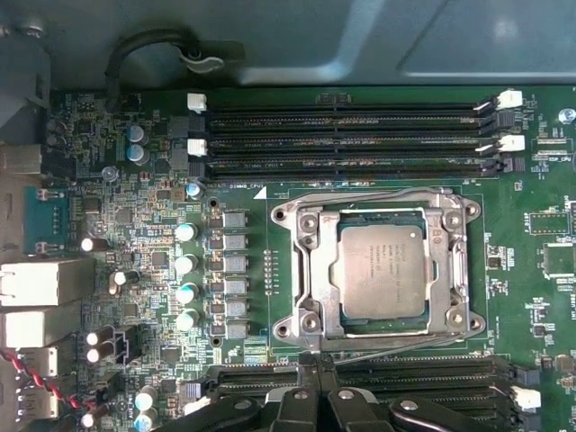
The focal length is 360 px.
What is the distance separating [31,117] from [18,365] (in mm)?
110

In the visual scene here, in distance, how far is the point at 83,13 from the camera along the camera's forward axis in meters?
0.119

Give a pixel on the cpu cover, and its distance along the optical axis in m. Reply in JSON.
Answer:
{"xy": [382, 216], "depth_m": 0.171}

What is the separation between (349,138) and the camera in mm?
173

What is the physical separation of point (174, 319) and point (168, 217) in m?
0.049

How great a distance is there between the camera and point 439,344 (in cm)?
17.0

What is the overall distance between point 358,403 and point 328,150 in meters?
0.110

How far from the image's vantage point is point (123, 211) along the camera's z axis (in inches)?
6.72

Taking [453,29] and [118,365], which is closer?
[453,29]

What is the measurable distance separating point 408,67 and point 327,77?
0.038 m

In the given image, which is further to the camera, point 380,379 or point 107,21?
point 380,379

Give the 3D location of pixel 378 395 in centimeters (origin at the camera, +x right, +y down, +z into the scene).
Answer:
(4.3, 8.3, 16.7)

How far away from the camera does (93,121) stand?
0.172 m

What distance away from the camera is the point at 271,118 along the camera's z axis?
0.172m

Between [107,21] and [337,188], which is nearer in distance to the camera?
[107,21]

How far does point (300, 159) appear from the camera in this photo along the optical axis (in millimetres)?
172

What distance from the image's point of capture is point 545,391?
0.173 metres

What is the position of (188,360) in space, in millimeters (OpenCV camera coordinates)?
(-48, 67, 169)
